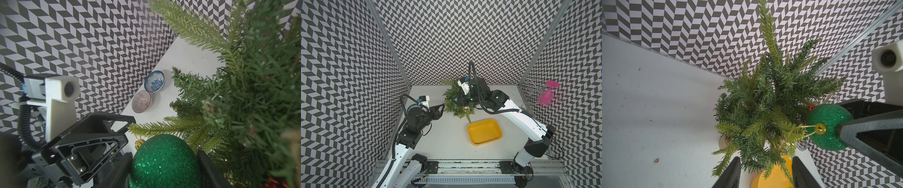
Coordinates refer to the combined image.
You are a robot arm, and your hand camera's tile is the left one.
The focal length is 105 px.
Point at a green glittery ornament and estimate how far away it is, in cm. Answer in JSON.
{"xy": [164, 162], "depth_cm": 6.6}
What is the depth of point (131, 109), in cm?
63.5
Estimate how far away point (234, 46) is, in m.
0.115
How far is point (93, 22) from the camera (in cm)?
43.5
